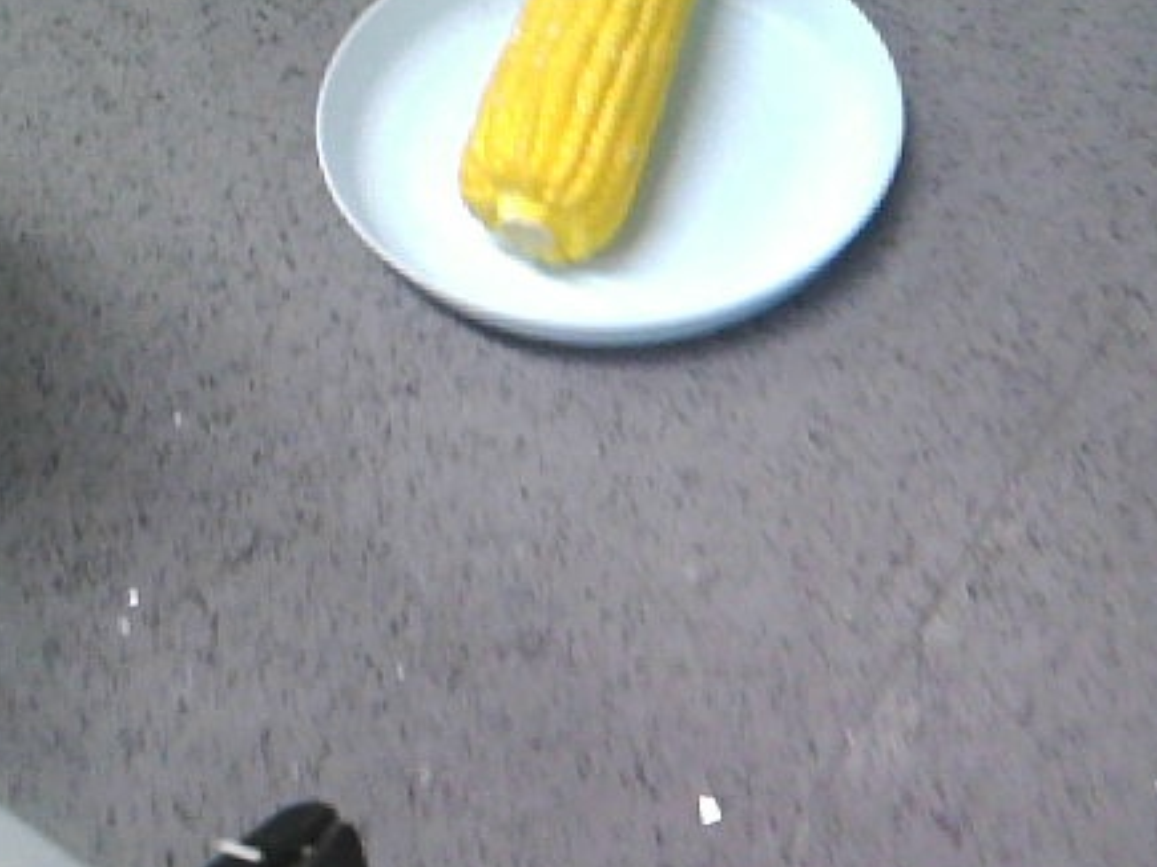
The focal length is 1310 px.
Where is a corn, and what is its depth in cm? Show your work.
Pixel: (573, 102)
Endpoints: (504, 51), (662, 106)
Size in the image = √((662 - 504)² + (106 - 51)²) = 167 px
Actual size ≈ 4.9 cm
Depth = focal length × actual size / size in the image = 1310 × 4.9 / 167 = 38.4 cm
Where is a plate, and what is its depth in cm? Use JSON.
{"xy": [780, 134], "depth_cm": 43.6}
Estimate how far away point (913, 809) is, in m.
0.323
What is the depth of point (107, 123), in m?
0.432
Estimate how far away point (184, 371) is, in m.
0.383
